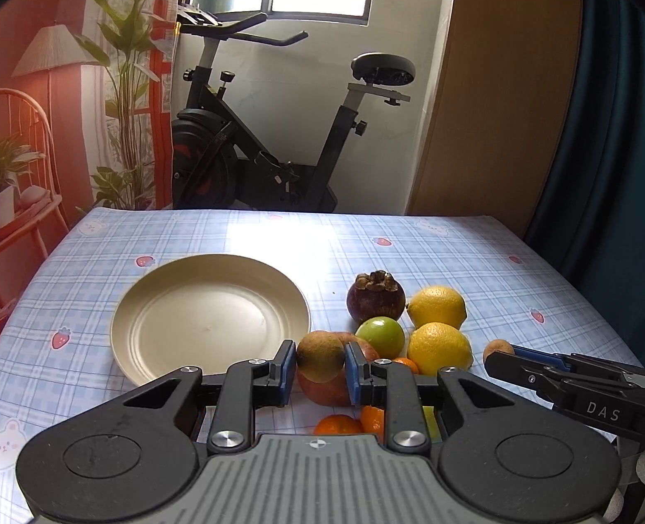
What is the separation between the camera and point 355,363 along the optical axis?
0.388 feet

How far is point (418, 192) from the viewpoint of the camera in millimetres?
693

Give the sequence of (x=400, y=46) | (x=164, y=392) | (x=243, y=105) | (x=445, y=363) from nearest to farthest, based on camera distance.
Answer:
(x=164, y=392)
(x=445, y=363)
(x=400, y=46)
(x=243, y=105)

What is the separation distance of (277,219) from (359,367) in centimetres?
41.6

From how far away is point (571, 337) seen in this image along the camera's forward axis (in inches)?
13.47

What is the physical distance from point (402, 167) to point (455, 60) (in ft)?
2.42

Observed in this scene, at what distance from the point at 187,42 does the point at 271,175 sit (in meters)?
0.92

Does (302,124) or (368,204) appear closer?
(302,124)

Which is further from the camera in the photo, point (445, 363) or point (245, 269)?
point (245, 269)

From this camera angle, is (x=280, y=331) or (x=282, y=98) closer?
(x=280, y=331)

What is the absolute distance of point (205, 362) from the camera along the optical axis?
0.837 feet

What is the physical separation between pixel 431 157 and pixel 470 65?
24.0cm

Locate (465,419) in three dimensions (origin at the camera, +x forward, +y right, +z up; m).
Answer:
(0.062, 0.035, -0.038)

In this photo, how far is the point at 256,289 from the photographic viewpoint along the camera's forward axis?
33.8 centimetres

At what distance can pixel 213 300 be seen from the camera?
1.047 ft

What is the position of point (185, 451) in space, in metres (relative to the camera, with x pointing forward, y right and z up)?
(0.051, -0.029, -0.039)

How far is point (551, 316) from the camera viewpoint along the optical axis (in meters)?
0.38

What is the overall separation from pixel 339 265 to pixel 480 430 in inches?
14.15

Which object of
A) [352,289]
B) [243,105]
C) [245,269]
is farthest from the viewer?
[243,105]

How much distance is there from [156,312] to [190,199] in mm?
1039

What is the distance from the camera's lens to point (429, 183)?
0.68 m

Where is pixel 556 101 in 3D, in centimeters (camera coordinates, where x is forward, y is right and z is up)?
(47.9, 53.2, 37.3)

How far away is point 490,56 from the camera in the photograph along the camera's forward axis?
48.2cm
